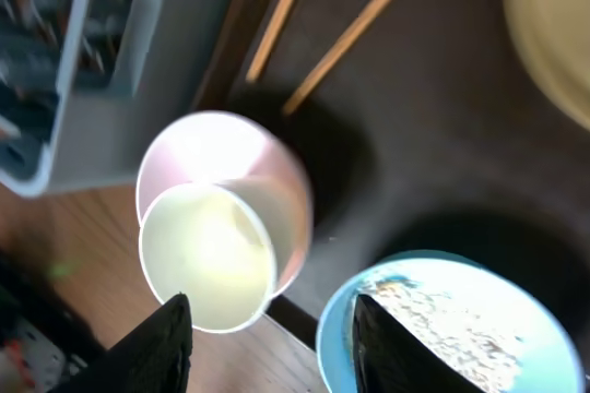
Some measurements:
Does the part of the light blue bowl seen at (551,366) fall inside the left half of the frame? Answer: no
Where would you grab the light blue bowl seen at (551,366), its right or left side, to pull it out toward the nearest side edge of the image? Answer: right
